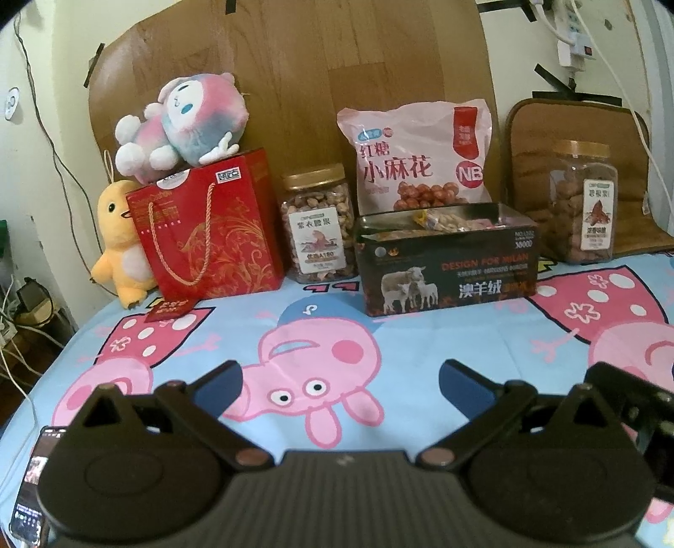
How far is the spot at pixel <304, 459> to the tin seen at <447, 261>?
A: 0.280m B: 0.433m
A
is the tin seen at <447, 261> closer than 0.45m to the camera
A: No B: Yes
B
So how far away from us is the spot at pixel <252, 283> in this picture?
A: 0.737m B: 1.230m C: 2.052m D: 0.442m
D
Give me the range from the camera to the spot at pixel <151, 59>.
A: 0.369m B: 0.692m
A
Depth reading at the spot at pixel <304, 459>?
A: 0.090m B: 0.058m C: 0.141m
B
What's the 3D distance the spot at pixel <394, 292> to the spot at pixel <151, 59>?
A: 1.280m B: 0.397m C: 0.866m D: 0.586m
D
How far into the scene is the spot at pixel <120, 427>, counting from the camera?
A: 0.058m B: 0.034m
A
distance the spot at pixel <367, 361> and the spot at pixel <252, 283>
A: 0.129m B: 0.070m C: 0.038m D: 0.236m
D
